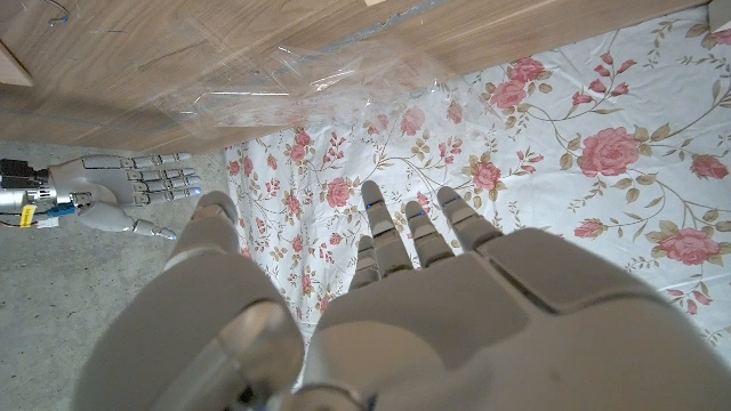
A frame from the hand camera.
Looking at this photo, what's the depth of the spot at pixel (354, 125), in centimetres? about 70.4 centimetres
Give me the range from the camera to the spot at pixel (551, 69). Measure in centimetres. about 49.1 centimetres
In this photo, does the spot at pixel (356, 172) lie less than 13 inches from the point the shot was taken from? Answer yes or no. no
